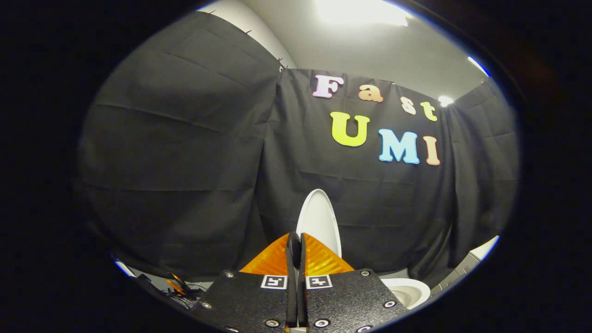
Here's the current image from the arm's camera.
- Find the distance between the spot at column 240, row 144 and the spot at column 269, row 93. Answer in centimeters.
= 59
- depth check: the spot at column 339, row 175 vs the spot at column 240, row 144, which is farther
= spot at column 339, row 175
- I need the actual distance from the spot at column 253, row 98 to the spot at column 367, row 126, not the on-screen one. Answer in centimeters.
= 89
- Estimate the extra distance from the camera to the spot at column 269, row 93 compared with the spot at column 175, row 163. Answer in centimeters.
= 56
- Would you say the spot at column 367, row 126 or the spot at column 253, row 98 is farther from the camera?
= spot at column 367, row 126
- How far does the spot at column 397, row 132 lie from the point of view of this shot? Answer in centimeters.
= 104
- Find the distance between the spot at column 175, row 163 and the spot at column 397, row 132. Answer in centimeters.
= 148
